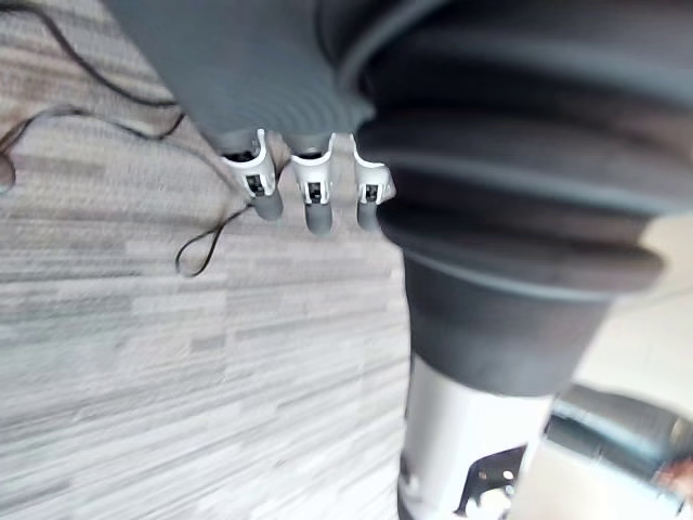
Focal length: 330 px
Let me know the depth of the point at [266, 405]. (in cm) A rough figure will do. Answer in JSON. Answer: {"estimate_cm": 85}
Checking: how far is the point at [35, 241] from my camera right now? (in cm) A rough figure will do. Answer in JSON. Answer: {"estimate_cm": 50}
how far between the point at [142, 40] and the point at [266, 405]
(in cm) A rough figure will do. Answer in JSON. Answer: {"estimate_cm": 89}
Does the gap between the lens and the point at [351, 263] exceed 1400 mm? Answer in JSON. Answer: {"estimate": false}
